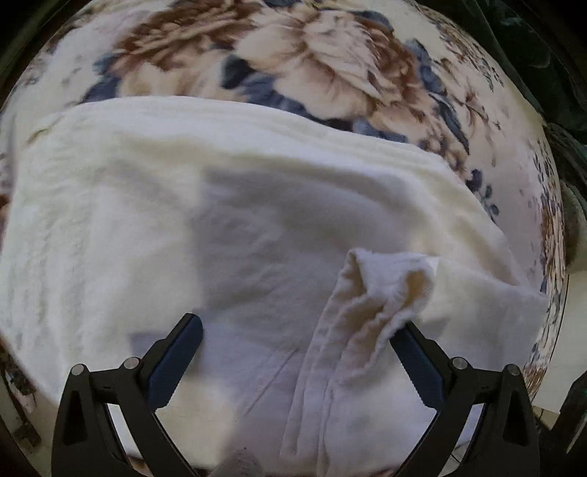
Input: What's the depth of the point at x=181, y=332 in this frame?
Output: That's 83 mm.
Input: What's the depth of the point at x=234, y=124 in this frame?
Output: That's 93 mm.
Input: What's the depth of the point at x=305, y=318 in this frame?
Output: That's 105 mm.
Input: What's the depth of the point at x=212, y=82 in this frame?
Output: That's 109 mm.
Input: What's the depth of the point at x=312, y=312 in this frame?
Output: That's 105 mm.
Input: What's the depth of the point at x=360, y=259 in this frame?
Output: That's 104 mm.
